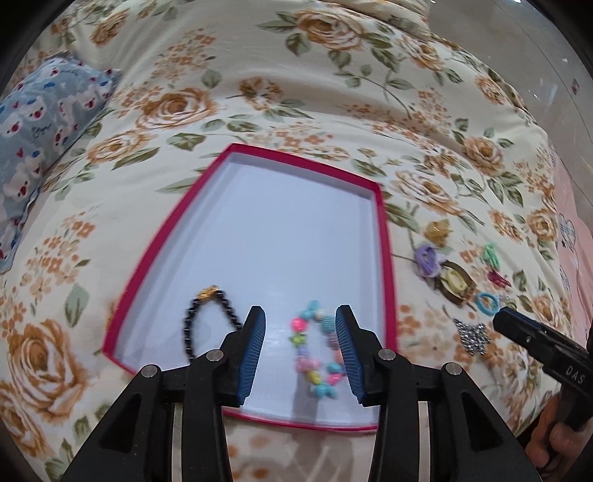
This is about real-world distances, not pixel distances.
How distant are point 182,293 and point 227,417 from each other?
0.351 ft

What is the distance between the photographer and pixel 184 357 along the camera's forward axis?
0.145m

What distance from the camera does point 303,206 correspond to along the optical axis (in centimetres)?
27.2

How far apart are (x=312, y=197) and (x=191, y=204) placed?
0.148 meters

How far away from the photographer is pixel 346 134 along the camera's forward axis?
0.432m

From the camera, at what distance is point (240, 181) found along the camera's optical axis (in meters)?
0.276

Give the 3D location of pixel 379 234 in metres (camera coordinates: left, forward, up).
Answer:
(-0.091, 0.253, 0.021)

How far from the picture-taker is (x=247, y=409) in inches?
5.27

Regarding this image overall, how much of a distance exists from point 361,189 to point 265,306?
212 mm

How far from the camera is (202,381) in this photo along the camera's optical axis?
0.061 m

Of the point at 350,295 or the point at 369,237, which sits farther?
the point at 369,237

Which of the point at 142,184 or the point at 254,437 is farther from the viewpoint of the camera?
the point at 142,184

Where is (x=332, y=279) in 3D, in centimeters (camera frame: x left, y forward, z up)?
(-3.1, 21.9, -2.5)

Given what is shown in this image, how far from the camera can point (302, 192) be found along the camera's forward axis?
11.31 inches

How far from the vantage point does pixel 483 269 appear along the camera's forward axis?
10.93 inches

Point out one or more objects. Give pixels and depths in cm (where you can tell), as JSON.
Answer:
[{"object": "red-rimmed white tray", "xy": [385, 237], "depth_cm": 23.5}, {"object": "black bead bracelet", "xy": [191, 313]}, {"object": "colourful bead bracelet", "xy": [315, 356]}]

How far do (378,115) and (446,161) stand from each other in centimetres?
21.8

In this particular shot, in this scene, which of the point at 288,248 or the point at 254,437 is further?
the point at 288,248
